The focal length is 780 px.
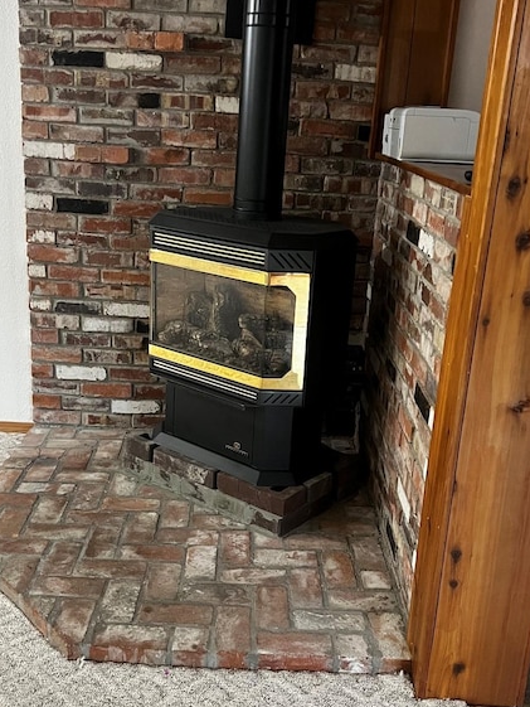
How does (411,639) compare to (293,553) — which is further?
(293,553)

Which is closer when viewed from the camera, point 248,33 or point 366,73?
point 248,33

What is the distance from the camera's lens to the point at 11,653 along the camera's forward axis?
6.18ft

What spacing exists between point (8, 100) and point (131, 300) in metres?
0.85

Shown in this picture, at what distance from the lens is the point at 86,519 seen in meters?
2.42

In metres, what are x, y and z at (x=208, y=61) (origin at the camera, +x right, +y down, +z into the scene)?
(-0.20, -1.04, 2.78)

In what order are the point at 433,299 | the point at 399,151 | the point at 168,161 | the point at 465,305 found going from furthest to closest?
the point at 168,161
the point at 399,151
the point at 433,299
the point at 465,305

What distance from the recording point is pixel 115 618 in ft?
6.48

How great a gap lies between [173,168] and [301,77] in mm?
564

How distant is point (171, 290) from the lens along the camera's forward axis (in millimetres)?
2562

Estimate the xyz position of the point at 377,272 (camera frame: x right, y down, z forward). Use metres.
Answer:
(0.41, -0.30, 2.90)

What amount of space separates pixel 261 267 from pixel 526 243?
2.85 feet

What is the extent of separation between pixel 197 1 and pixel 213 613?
203 centimetres

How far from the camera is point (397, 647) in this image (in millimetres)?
1946

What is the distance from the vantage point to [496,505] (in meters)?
1.71

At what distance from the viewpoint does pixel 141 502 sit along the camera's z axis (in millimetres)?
2555

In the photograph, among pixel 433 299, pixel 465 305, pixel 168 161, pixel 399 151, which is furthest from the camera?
pixel 168 161

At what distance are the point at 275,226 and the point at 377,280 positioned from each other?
2.17 feet

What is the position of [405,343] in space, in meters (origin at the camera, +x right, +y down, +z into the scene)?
(0.42, -0.03, 2.33)

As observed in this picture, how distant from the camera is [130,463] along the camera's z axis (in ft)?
8.96

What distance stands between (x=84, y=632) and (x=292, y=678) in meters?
0.53

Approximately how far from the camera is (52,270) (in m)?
2.98

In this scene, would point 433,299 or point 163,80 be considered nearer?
point 433,299
